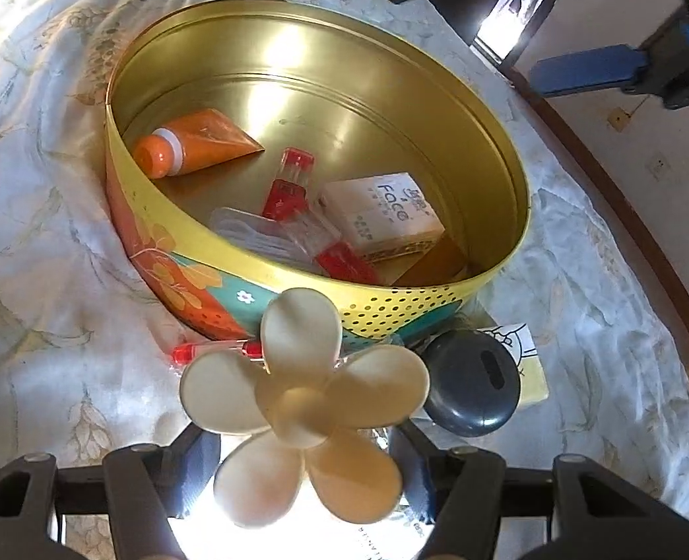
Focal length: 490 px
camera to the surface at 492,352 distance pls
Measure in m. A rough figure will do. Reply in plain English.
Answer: From the lens, the surface at 492,352 is about 0.26 m away.
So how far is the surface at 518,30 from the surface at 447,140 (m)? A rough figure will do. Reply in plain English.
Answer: In the real scene, the surface at 518,30 and the surface at 447,140 are separated by 2.44 m, point to point.
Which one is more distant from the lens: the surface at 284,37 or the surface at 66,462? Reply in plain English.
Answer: In terms of distance to the camera, between the surface at 284,37 and the surface at 66,462 the larger belongs to the surface at 284,37.
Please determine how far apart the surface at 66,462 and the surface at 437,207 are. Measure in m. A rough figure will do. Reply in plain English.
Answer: The estimated distance from the surface at 437,207 to the surface at 66,462 is 0.32 m.
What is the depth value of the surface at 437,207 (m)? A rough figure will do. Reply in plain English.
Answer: Measured from the camera, the surface at 437,207 is 0.39 m away.
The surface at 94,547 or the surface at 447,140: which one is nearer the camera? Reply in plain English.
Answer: Looking at the surface at 94,547 and the surface at 447,140, the camera sits closer to the surface at 94,547.
